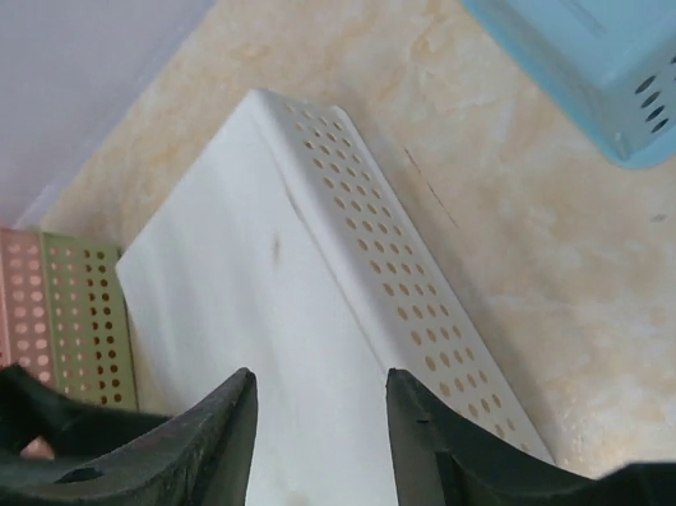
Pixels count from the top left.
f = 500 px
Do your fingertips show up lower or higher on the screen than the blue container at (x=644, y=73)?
lower
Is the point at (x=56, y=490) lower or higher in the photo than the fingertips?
lower
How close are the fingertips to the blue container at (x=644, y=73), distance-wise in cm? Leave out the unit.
16.6
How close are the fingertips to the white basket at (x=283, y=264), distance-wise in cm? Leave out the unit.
14.1
